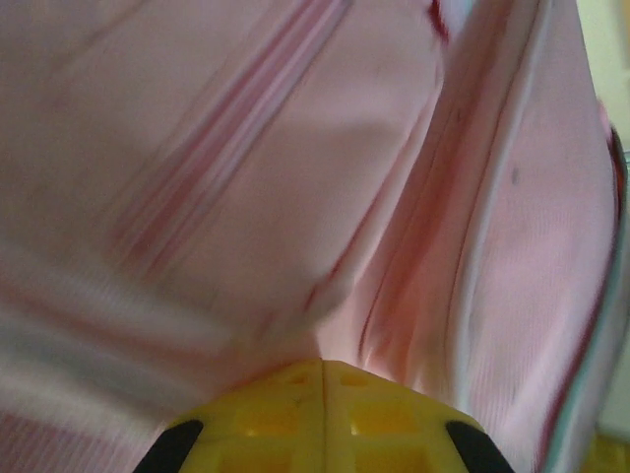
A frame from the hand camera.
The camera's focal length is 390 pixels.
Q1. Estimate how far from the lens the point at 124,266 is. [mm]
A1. In this image, the depth of the point at 124,266 is roughly 83 mm.

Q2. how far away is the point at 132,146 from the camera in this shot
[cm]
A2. The point at 132,146 has a depth from the camera of 8.3 cm.

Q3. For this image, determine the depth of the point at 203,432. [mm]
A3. The point at 203,432 has a depth from the camera of 62 mm.

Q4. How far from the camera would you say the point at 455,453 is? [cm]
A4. Measured from the camera, the point at 455,453 is 5.6 cm away.

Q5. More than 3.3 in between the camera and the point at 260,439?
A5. no

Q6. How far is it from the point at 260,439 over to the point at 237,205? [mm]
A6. Straight-line distance, the point at 260,439 to the point at 237,205: 55 mm.

